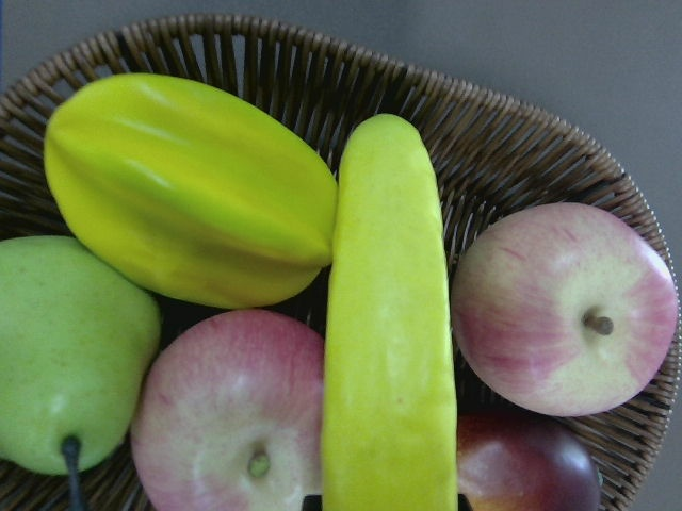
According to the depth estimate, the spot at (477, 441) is twenty centimetres from the camera.
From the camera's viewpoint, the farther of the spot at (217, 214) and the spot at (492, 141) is the spot at (492, 141).
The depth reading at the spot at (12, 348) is fourteen centimetres.
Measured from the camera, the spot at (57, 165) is fifteen centimetres away.
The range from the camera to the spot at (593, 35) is twenty-five centimetres.
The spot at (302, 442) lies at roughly sixteen centimetres from the camera.
